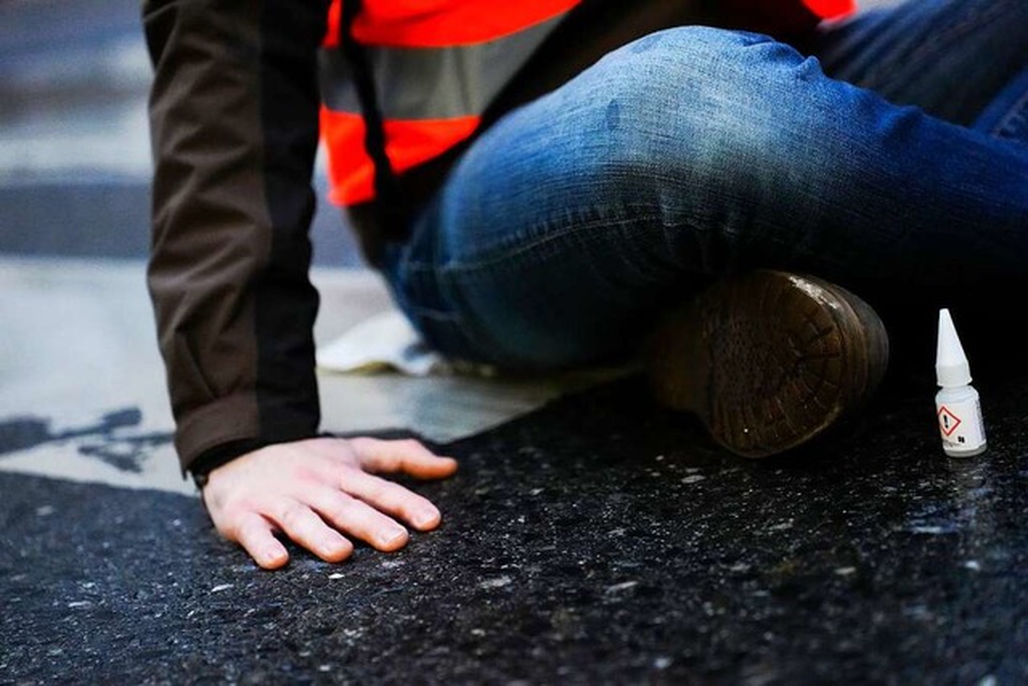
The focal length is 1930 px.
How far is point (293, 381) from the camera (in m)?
1.355
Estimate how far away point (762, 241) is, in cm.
125.4
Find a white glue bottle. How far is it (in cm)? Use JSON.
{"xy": [956, 396], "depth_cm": 121.6}
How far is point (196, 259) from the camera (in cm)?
136.2
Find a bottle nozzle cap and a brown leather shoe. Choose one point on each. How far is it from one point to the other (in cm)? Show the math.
Bottle nozzle cap: pixel (950, 354), depth ~ 121.6 cm
Brown leather shoe: pixel (768, 360), depth ~ 125.9 cm
Gap across the image ~ 10.9 cm
Depth gap = 125.9 - 121.6 = 4.3 cm
Distance = sqrt(gap across the image**2 + depth gap**2) = sqrt(10.9**2 + 4.3**2) = 11.7 cm
